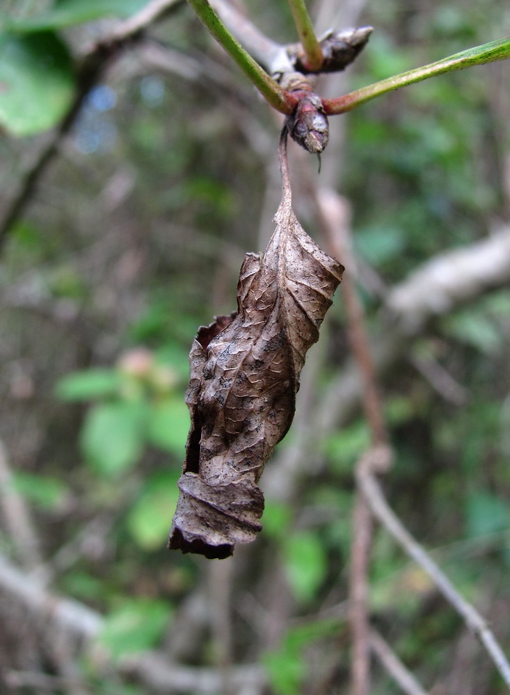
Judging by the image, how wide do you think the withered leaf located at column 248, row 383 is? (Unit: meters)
about 0.013 m

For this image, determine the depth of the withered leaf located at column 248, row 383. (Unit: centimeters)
about 11.1 cm

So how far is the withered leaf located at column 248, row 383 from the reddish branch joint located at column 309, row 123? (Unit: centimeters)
about 3.3 cm

